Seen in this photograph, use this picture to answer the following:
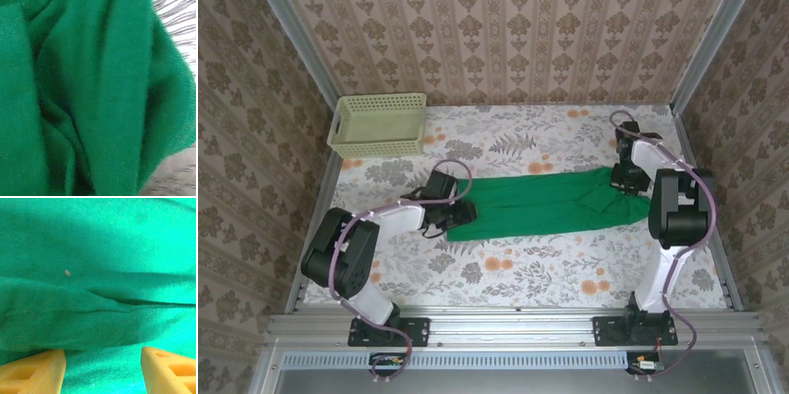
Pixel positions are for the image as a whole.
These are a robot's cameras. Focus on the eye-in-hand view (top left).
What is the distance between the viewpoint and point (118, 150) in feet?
0.26

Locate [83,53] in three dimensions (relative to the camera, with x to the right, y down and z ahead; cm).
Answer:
(-0.5, -1.5, 9.5)

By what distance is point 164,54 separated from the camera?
102mm

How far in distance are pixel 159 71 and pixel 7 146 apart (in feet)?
0.20

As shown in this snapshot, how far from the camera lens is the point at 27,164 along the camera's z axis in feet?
0.33

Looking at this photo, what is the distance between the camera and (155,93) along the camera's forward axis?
0.329ft

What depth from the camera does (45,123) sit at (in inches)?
3.99

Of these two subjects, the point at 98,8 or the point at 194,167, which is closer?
the point at 98,8

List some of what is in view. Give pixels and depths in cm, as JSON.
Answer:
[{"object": "t-shirt", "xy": [120, 98], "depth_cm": 8.7}]

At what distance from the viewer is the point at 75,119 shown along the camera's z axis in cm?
9.9

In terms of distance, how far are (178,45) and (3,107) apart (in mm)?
68

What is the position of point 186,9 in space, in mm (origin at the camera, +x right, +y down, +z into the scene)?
(33, -33, 105)

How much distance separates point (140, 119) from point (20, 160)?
46 millimetres

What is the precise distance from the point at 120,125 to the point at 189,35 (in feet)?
0.16

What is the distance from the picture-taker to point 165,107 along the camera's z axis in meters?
0.10

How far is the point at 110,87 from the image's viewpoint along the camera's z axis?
0.09 metres

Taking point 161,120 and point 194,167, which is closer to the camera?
point 161,120
